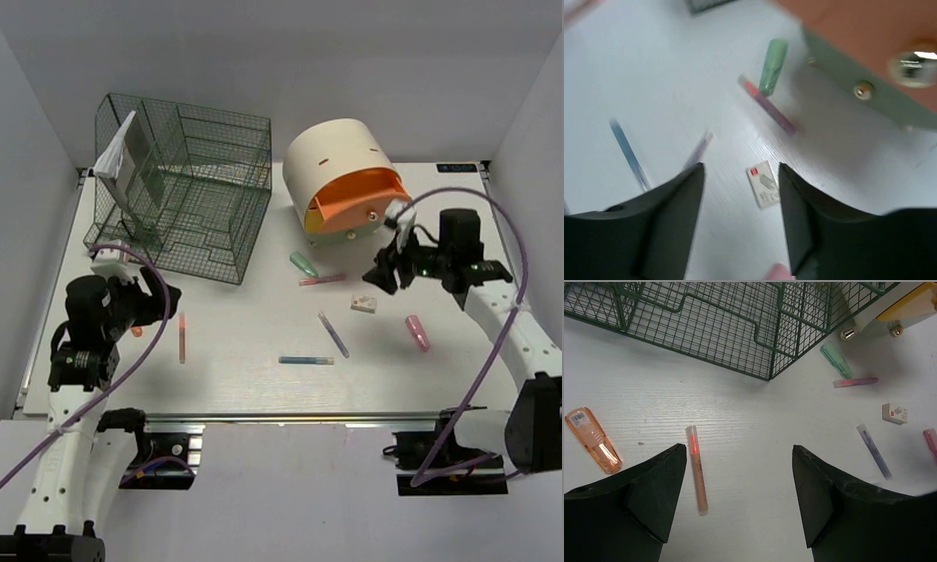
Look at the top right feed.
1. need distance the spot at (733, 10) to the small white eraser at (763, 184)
Around 11.0 inches
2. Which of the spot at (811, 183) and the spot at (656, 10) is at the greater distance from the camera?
The spot at (656, 10)
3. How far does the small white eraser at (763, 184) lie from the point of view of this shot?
Around 12.0 inches
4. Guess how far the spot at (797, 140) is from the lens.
Around 12.4 inches
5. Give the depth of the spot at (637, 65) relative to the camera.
Around 13.9 inches
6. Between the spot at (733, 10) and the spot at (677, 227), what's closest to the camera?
The spot at (677, 227)
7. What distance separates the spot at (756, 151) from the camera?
Around 12.4 inches
